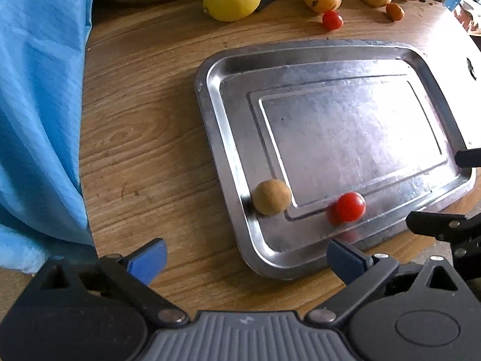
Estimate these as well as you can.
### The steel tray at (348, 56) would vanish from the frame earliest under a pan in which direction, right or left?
left

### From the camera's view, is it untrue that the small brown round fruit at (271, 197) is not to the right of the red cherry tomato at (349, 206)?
no

